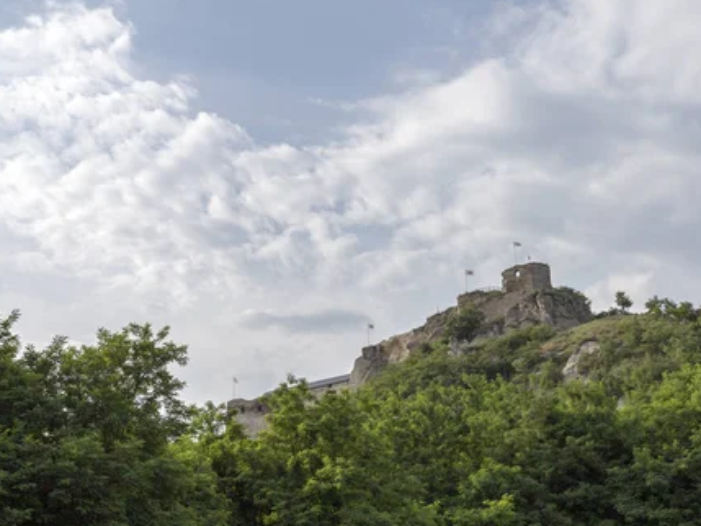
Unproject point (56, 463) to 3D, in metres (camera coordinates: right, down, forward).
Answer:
(-7.87, 5.36, 22.98)

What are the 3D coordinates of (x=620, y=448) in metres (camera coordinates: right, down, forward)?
(13.34, 9.21, 44.30)

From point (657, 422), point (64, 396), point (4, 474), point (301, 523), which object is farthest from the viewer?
point (657, 422)

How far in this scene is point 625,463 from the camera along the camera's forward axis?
144 feet

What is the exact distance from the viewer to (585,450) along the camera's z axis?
42.8 m

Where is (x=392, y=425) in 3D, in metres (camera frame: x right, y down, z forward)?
(2.04, 7.88, 42.58)

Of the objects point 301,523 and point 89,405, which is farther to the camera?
point 301,523

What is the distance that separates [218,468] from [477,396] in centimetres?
2502

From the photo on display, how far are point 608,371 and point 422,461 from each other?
1535 inches

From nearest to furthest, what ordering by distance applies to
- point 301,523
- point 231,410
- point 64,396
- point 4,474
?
point 4,474 → point 64,396 → point 301,523 → point 231,410

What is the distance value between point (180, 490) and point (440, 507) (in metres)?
17.9

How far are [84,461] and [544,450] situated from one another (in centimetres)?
2568

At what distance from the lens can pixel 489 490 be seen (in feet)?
132

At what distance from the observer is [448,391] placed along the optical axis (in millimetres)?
57116

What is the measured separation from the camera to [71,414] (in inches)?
1015

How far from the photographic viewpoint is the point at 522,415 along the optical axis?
45652 mm

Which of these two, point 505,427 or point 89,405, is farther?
point 505,427

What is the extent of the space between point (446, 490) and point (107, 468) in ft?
71.8

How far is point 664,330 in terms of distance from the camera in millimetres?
80297

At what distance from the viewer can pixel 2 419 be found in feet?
79.7

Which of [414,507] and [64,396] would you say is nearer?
[64,396]

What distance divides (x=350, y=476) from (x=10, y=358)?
1268cm

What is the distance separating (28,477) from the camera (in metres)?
22.9
